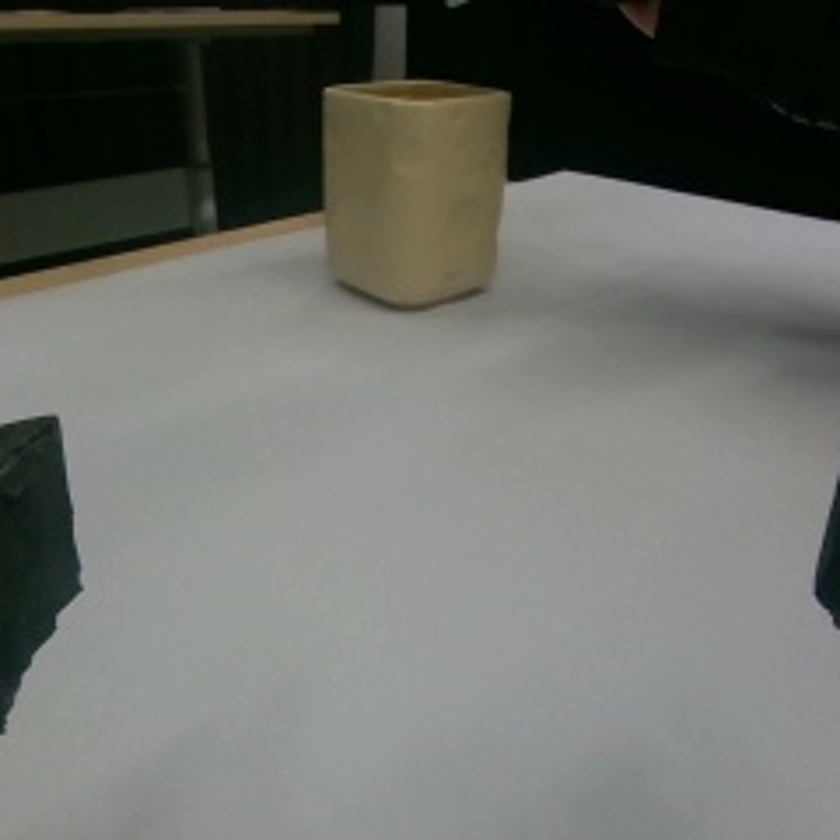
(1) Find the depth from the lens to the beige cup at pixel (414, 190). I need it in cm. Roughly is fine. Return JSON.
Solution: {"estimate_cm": 40}
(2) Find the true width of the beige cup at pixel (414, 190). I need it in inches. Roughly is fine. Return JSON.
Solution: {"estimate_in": 4}
